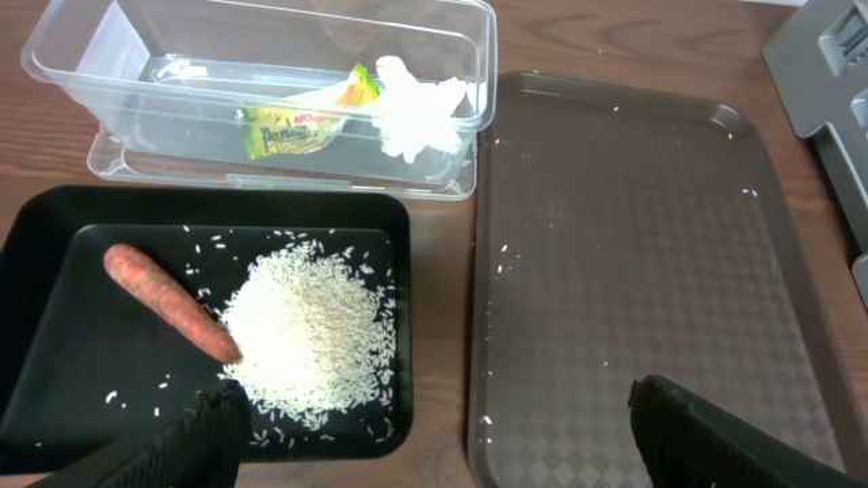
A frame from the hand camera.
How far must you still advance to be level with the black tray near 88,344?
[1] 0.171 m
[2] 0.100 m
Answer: [1]
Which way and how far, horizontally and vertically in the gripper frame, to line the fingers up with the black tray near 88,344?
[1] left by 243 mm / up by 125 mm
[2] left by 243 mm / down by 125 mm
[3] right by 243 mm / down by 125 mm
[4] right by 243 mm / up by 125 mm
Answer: [2]
